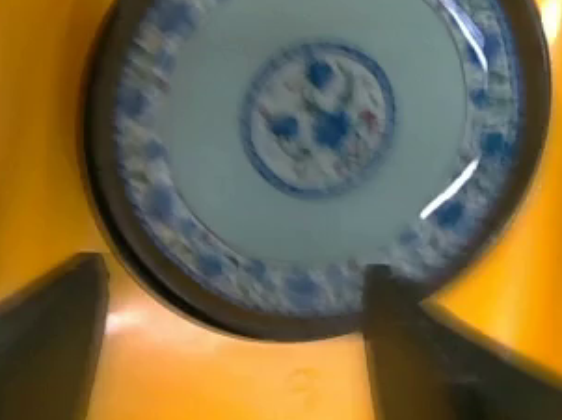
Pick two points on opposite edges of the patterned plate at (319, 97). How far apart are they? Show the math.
True size ≈ 15.6 cm
Edges: (102, 208), (530, 0)
Size in pixels = √((530 − 102)² + (208 − 0)²) = 476 px
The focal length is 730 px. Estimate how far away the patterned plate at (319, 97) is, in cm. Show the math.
Depth = focal length × true size / size in pixels = 730 × 15.6 / 476 = 23.9 cm
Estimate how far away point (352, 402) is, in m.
0.296
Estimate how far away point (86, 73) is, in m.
0.226
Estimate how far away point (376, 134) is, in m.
0.252
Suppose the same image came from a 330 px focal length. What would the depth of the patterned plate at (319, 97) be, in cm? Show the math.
Depth = focal length × true size / size in pixels = 330 × 15.6 / 476 = 10.8 cm
